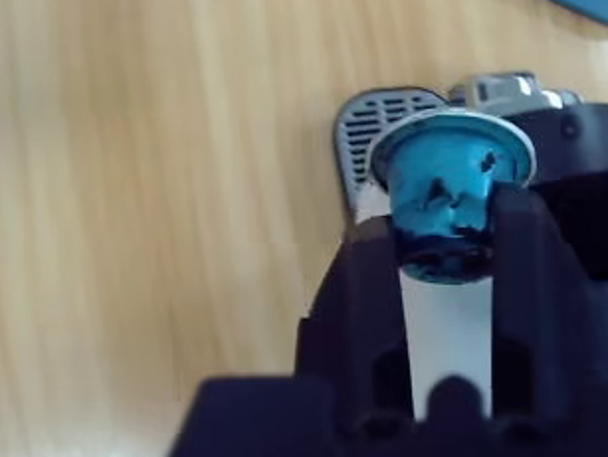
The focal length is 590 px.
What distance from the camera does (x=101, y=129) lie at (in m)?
0.38

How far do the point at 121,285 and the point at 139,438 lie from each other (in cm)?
8.7

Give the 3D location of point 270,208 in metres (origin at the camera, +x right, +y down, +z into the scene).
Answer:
(-0.020, -0.012, 0.386)

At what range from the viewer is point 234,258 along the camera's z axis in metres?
0.38

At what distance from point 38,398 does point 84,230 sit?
9.4 centimetres

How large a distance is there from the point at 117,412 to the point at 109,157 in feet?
0.48

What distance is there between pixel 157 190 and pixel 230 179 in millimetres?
42

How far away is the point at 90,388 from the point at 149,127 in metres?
0.15

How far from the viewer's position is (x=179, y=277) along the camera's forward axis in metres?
0.38

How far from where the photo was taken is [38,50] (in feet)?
1.26

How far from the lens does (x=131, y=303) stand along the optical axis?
371mm

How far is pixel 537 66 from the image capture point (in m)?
0.42

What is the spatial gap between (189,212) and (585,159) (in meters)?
0.25

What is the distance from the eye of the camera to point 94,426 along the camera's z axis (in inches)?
14.21

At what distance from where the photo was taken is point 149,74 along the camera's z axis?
15.34 inches

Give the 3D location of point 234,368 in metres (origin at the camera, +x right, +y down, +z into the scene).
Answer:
(-0.040, 0.084, 0.372)

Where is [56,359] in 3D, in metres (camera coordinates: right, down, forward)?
(-0.132, 0.072, 0.364)

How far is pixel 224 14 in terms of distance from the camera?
399 mm
